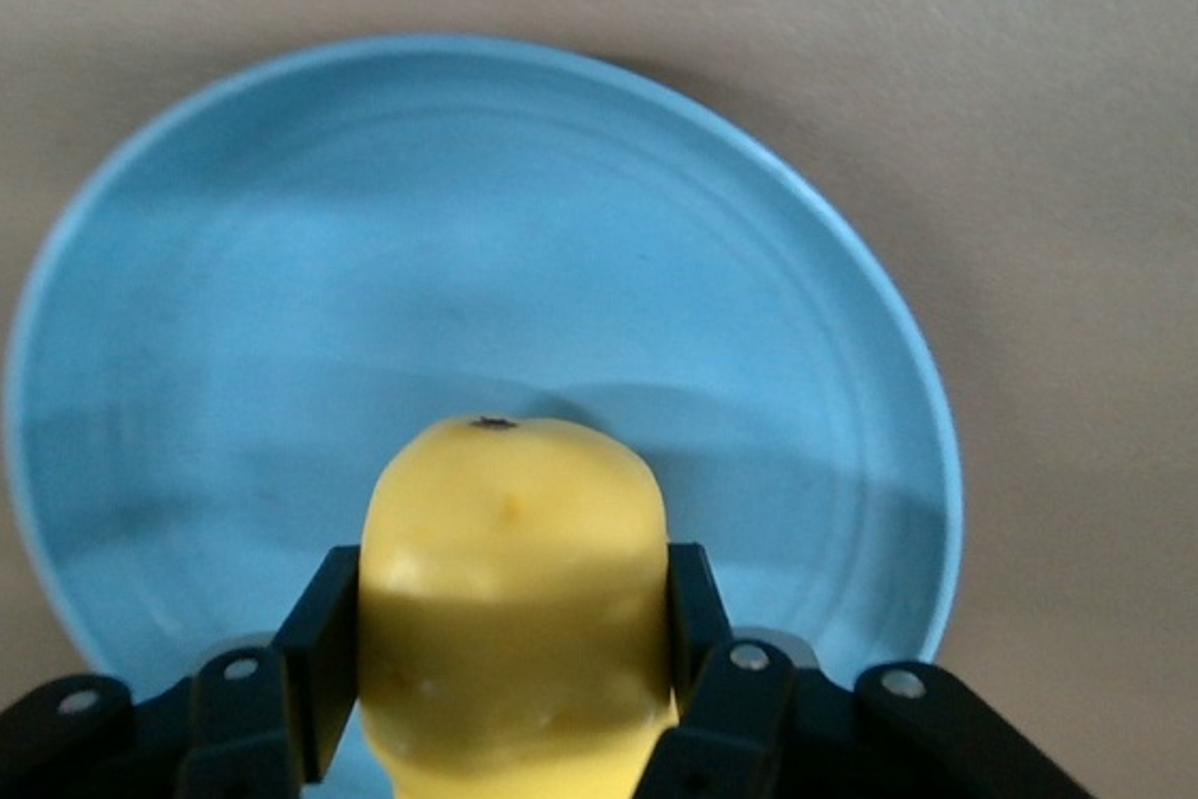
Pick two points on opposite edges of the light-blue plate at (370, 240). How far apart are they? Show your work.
Actual span ≈ 18.8 cm
Opposite edges: (6, 371), (928, 352)
Span in pixels = √((928 - 6)² + (371 - 352)²) = 922 px
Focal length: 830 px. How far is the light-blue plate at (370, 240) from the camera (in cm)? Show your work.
Depth = focal length × actual span / span in pixels = 830 × 18.8 / 922 = 16.9 cm
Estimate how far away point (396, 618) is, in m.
0.140
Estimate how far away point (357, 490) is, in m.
0.194
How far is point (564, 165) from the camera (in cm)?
16.2
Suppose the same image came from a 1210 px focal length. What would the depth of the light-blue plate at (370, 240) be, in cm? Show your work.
Depth = focal length × actual span / span in pixels = 1210 × 18.8 / 922 = 24.7 cm
